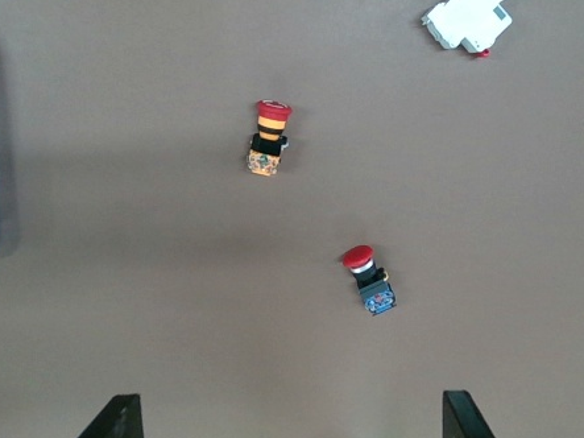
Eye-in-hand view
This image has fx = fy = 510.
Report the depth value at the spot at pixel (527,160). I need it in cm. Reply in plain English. 56.6 centimetres, roughly.
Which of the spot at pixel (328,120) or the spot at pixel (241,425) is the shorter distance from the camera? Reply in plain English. Closer: the spot at pixel (328,120)
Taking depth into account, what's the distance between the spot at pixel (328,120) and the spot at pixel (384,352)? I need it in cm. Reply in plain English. approx 29.9 centimetres
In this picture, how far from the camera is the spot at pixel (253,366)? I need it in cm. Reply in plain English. Roughly 65.6 centimetres from the viewpoint.
